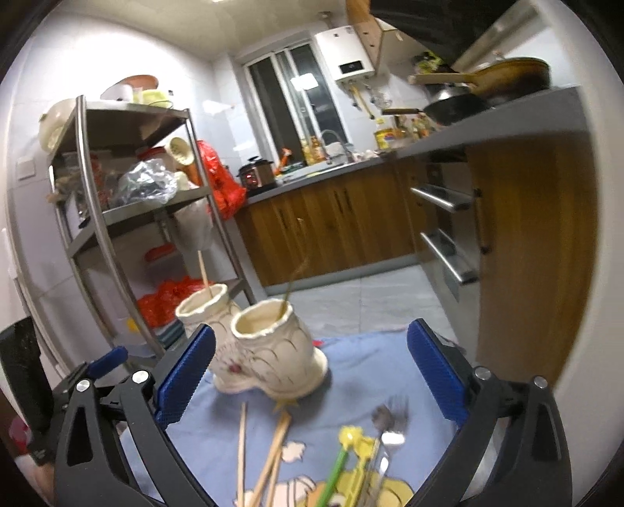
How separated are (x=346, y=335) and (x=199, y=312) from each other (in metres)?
1.03

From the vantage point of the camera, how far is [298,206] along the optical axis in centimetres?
159.5

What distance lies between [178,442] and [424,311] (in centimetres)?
117.1

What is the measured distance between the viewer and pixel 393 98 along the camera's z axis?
5.227 ft

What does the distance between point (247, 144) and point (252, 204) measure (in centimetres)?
68.0

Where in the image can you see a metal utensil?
[384, 425]

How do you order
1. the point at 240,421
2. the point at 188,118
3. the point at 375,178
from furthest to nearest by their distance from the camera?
the point at 375,178 > the point at 188,118 > the point at 240,421

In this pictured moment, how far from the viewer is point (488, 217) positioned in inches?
15.48

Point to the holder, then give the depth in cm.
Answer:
(269, 351), 24.4 cm

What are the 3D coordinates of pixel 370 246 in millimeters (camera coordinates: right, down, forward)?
(393, -75, 1603)

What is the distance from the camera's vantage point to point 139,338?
22.61 inches

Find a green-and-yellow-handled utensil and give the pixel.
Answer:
[343,456]

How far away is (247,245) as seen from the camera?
5.837 ft

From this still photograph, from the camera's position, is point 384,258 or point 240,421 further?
point 384,258

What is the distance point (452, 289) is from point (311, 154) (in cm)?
168.2

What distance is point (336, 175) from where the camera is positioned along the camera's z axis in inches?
57.52

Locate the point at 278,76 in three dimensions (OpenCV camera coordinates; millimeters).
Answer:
(-337, -1769, 1846)

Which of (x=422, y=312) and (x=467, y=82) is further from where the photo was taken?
(x=422, y=312)

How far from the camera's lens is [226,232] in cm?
98.0

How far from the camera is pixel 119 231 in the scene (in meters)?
0.76
